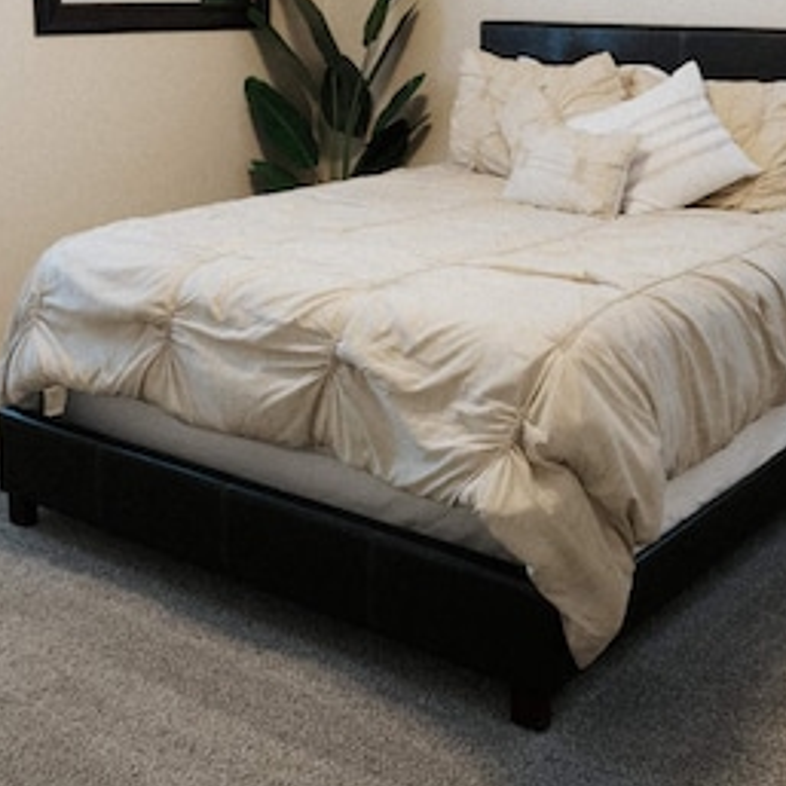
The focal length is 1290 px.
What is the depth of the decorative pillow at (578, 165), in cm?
359.2
